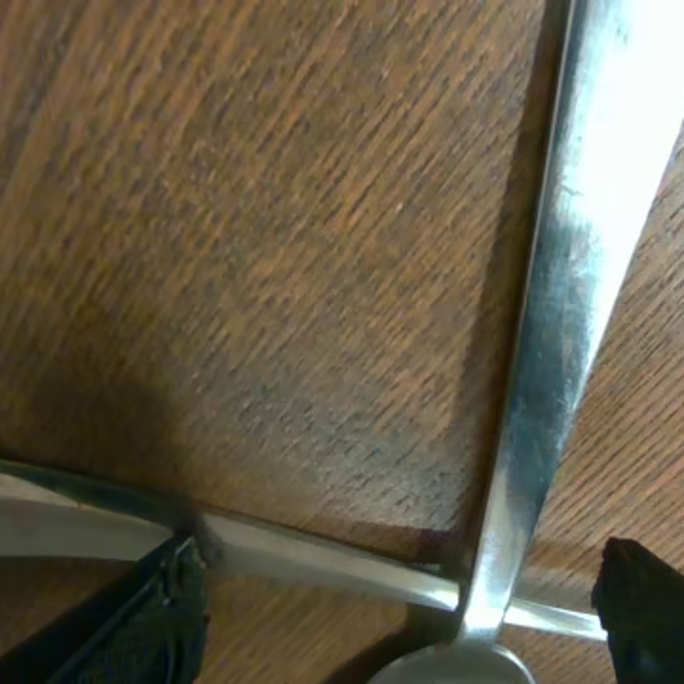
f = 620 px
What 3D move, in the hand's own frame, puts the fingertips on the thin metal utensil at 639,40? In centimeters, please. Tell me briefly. The move is 2.6 centimetres right, 7.3 centimetres up and 0.3 centimetres forward.
